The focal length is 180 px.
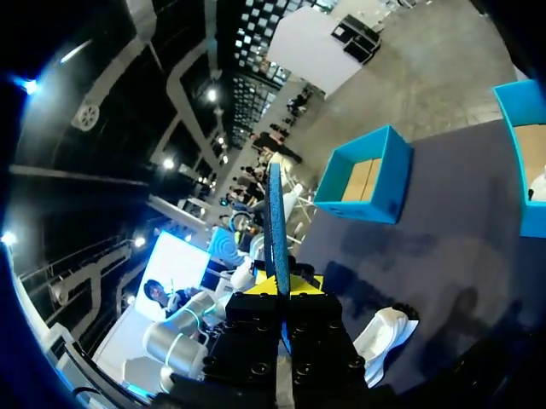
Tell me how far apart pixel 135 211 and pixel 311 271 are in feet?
22.647

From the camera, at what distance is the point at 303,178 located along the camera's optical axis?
4.038 meters

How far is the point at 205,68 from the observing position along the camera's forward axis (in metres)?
4.381

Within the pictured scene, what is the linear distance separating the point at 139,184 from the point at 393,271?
21.985ft

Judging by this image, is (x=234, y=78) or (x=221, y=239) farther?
(x=234, y=78)

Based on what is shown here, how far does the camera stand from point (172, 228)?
581.9 cm

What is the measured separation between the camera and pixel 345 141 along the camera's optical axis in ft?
9.386

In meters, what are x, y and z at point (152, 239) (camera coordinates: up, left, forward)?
(-1.131, 5.087, 5.454)

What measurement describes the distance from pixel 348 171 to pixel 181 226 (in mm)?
6585

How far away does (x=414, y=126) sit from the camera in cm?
142.8

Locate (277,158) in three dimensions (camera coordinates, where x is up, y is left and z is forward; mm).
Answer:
(870, 126, 3002)

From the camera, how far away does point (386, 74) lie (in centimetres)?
224.9

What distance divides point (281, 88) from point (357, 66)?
10.151 feet

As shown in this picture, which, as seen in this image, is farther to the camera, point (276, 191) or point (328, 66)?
point (328, 66)

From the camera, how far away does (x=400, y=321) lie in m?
0.263

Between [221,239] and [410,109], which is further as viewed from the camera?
[221,239]

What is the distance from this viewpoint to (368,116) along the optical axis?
2.403 meters
